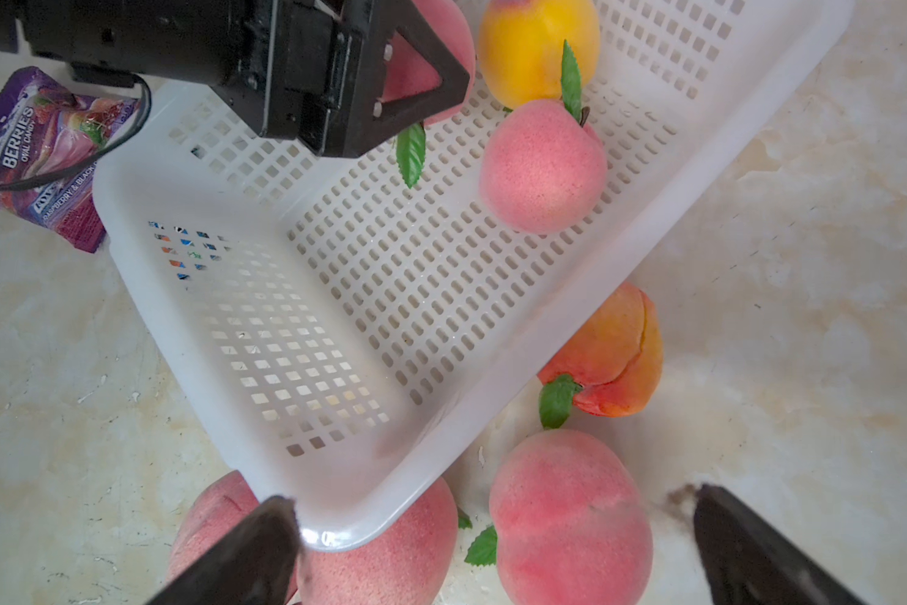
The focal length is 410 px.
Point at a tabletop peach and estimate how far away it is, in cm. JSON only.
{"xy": [569, 531], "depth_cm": 18.0}
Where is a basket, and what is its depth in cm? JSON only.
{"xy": [131, 194], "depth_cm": 23.8}
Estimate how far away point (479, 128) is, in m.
0.32
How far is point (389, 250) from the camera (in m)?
0.30
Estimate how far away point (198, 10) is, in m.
0.14
